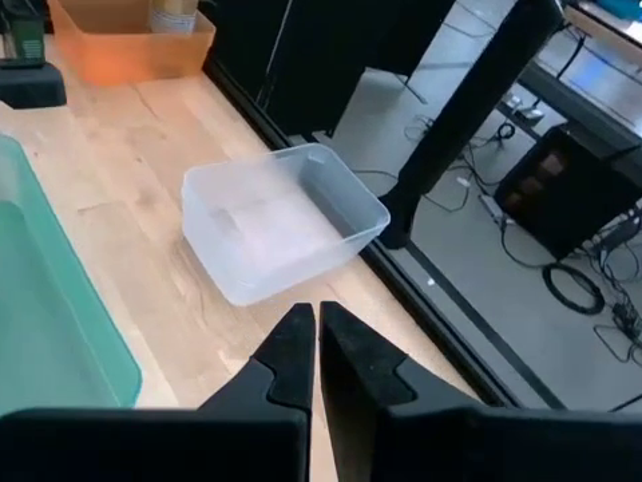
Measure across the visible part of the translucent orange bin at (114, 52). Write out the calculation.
Physical span: about 19.1 cm
Edges: (56, 42), (210, 42)
Span in the image = 210 - 56 = 154 px
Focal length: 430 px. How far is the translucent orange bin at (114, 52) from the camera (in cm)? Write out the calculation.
Distance from the camera = focal length * physical span / span in the image = 430 * 19.1 / 154 = 53.3 cm
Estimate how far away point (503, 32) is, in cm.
129.2
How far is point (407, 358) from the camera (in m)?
0.074
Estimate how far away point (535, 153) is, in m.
2.166
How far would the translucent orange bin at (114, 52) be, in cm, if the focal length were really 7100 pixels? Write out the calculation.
Distance from the camera = focal length * physical span / span in the image = 7100 * 19.1 / 154 = 880.6 cm
